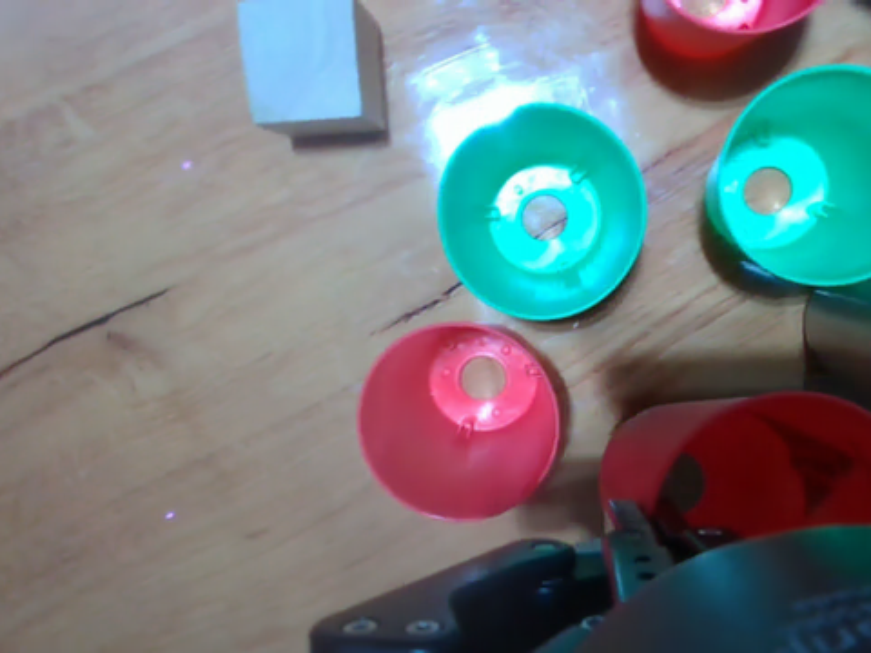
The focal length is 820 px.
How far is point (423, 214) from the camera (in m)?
0.389
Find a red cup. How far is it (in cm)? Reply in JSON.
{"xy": [458, 447], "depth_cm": 37.9}
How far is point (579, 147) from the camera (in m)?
0.339
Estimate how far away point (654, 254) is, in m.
0.385
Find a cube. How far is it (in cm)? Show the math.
Position in the image: (313, 38)
Edge pixels: (245, 70), (381, 62)
Size in pixels = sqrt((381 - 245)^2 + (70 - 62)^2) = 136 px
Actual size ≈ 5.9 cm
Depth = focal length * actual size / size in pixels = 820 * 5.9 / 136 = 35.6 cm
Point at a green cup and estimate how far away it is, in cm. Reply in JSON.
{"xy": [837, 129], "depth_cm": 33.8}
